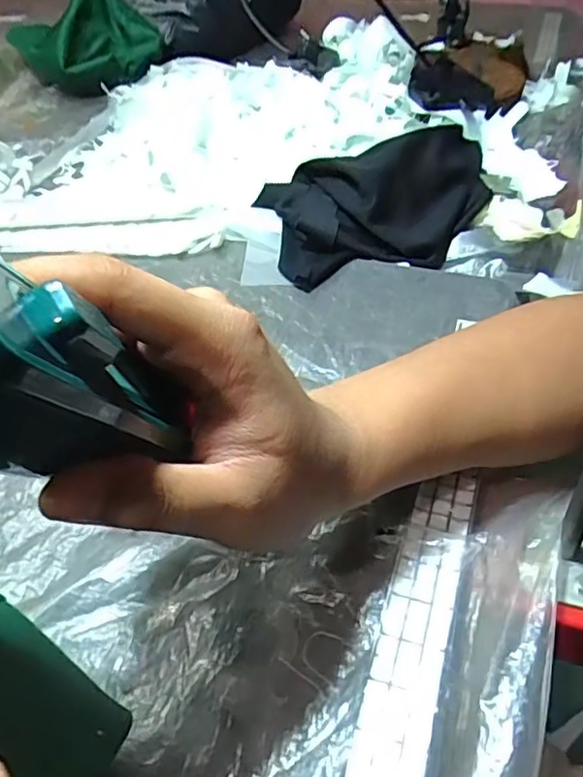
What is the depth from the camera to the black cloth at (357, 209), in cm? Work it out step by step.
Edges: (252, 206), (478, 142)
Physical size parallel to the image plane ≈ 20.1 cm
Apparent size = √((478 - 252)² + (206 - 142)²) = 235 px
Focal length ≈ 610 px
Distance from the camera = focal length · physical size / apparent size = 610 · 20.1 / 235 = 52.2 cm
